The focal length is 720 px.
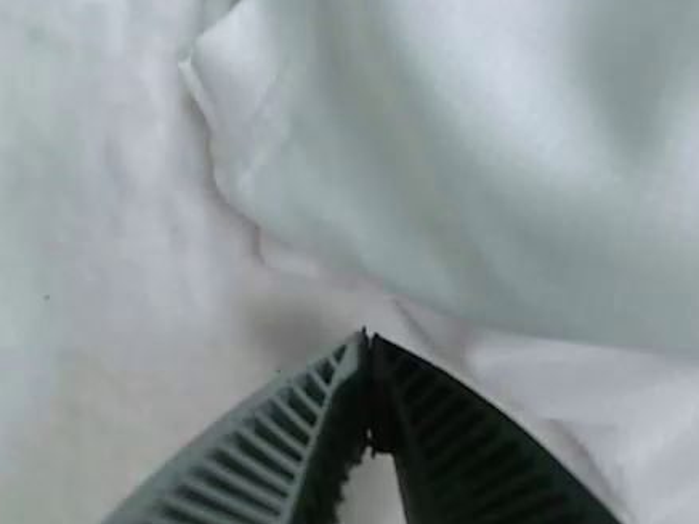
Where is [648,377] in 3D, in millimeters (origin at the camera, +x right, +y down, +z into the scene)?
(55, 21, 130)

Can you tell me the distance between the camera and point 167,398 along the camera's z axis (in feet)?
0.52

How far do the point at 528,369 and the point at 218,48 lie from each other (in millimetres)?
92

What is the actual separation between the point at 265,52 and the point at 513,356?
8.1cm

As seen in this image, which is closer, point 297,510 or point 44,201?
point 297,510

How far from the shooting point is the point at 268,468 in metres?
0.10

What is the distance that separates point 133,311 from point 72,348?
0.02m

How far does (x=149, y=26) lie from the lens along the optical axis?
173 millimetres

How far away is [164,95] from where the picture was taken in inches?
6.71

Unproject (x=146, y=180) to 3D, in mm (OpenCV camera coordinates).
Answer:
(-46, -19, 168)

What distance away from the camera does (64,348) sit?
0.547 ft

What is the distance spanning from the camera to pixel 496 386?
13.9 cm

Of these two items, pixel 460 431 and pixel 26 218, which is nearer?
pixel 460 431

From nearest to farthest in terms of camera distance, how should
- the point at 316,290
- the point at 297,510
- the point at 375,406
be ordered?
1. the point at 297,510
2. the point at 375,406
3. the point at 316,290

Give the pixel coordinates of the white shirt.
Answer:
(569, 120)

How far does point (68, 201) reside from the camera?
0.17m

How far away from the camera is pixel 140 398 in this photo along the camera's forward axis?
0.16m
